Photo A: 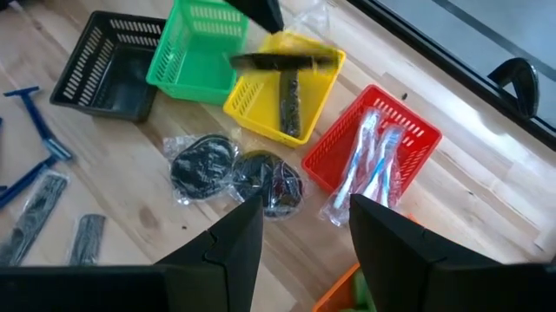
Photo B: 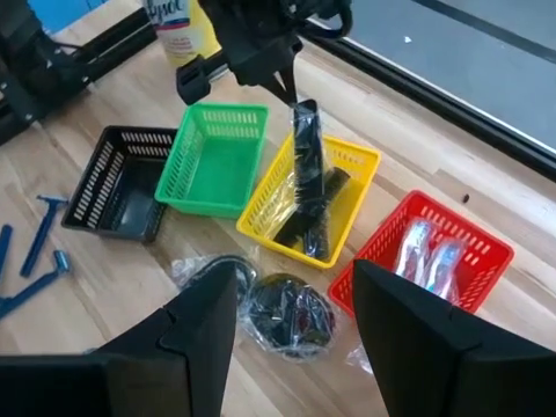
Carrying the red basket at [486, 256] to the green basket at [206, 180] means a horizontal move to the left in the frame.
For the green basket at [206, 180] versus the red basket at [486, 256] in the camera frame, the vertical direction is up.
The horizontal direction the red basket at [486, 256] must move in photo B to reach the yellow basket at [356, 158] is left.
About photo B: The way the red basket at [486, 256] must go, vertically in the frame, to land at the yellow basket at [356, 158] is up.
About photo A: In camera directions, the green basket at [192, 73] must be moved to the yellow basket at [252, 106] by 4 inches right, 2 inches down and 1 inch back.
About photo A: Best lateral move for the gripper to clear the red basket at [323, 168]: left.
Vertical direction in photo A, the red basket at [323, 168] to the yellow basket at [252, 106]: up.
